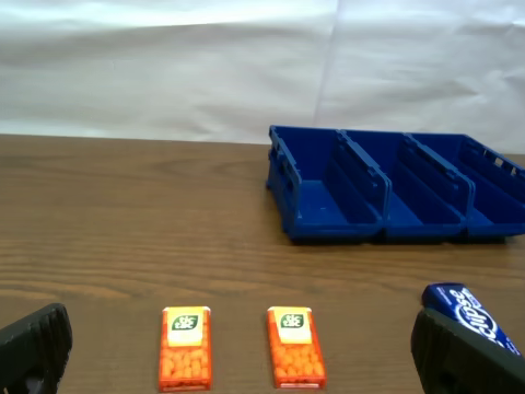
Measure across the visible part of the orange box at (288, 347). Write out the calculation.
True size ≈ 3.5 cm
Edges: (271, 350), (318, 344)
Size in pixels = sqrt((318 - 271)^2 + (350 - 344)^2) = 47 px
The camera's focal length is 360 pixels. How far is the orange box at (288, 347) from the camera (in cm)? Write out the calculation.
Distance = focal length * true size / size in pixels = 360 * 3.5 / 47 = 26.8 cm
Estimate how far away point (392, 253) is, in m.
0.39
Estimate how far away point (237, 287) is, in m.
0.33
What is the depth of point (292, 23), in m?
0.52
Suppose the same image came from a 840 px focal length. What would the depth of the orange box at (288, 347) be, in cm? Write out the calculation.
Distance = focal length * true size / size in pixels = 840 * 3.5 / 47 = 62.6 cm
